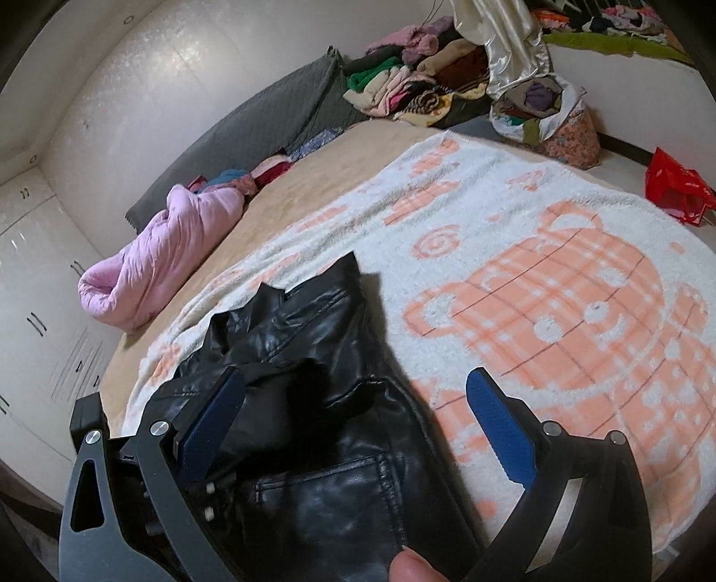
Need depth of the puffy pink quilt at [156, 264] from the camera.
0.881 metres

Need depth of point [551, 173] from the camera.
0.296 metres

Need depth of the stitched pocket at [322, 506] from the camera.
0.166 metres

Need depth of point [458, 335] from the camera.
0.231 metres

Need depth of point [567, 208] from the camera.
0.247 metres

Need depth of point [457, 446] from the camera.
0.164 metres

